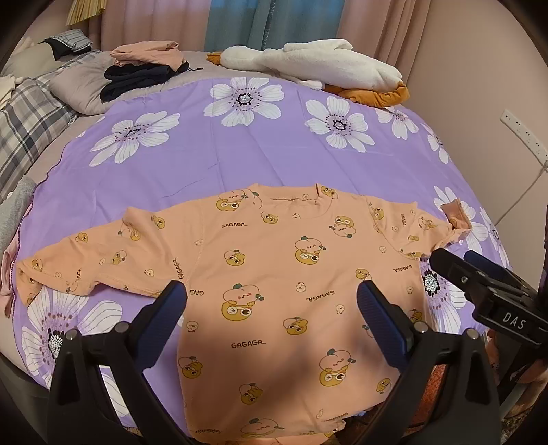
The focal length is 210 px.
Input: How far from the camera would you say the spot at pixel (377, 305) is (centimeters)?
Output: About 8.5cm.
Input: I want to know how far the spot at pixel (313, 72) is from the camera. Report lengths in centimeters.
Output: About 59.4cm.
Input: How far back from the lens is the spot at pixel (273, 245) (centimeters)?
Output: About 27.0cm.
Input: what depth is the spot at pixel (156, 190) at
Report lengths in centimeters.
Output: About 30.1cm.
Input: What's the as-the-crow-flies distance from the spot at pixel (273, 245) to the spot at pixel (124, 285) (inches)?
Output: About 7.4in.
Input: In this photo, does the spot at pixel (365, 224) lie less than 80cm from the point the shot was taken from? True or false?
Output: True.
